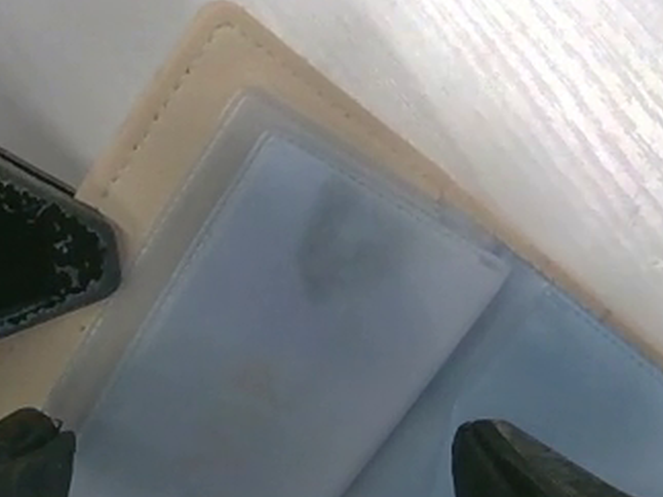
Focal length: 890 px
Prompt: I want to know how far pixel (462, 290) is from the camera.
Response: 17.1 cm

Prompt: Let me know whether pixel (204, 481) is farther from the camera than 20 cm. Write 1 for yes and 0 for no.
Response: 0

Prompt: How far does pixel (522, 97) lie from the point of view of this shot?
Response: 17.8 cm

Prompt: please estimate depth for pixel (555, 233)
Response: 17.9 cm

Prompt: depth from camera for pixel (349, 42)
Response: 18.3 cm

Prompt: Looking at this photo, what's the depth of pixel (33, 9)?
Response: 19.5 cm

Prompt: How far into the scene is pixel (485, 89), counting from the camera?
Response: 17.9 cm

